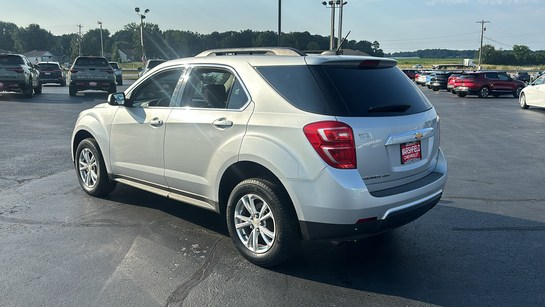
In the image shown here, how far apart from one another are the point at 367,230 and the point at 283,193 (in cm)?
70

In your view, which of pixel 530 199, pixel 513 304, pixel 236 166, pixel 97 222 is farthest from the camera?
pixel 530 199

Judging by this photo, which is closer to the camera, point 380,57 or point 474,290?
point 474,290

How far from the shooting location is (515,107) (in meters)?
20.2

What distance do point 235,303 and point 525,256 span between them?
2659mm

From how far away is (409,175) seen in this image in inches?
148

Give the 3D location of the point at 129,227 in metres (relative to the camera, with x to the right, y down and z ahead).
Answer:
(-1.50, 0.78, 4.73)

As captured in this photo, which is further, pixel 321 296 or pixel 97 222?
pixel 97 222

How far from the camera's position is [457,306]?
10.5 ft

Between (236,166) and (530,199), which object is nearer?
(236,166)

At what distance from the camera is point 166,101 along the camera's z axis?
4793mm

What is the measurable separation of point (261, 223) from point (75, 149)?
352 cm

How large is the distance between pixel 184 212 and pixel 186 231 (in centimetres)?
65

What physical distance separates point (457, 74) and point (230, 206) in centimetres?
3307

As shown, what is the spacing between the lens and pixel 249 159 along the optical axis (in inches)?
146

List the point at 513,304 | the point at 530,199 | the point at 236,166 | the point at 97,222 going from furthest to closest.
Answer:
the point at 530,199 → the point at 97,222 → the point at 236,166 → the point at 513,304

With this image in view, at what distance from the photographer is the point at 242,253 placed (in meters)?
3.93

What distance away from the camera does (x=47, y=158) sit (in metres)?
8.14

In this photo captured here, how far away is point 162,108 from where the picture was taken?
470 cm

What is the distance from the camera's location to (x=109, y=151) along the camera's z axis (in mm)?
5359

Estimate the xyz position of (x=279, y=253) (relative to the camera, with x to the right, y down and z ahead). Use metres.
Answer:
(0.06, 0.81, 3.64)

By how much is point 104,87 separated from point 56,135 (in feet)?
39.6

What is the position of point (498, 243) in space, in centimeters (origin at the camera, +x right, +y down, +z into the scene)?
(218, 87, 435)
